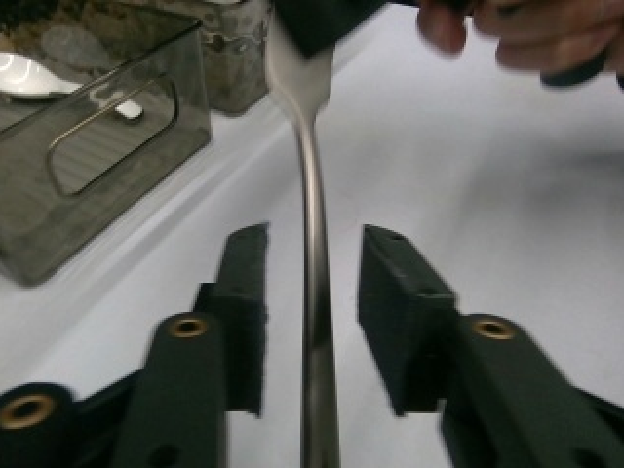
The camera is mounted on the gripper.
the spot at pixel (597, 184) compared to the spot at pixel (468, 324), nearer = the spot at pixel (468, 324)
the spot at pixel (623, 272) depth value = 9.0 inches
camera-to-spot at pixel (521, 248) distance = 9.3 inches
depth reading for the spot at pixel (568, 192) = 10.6 inches
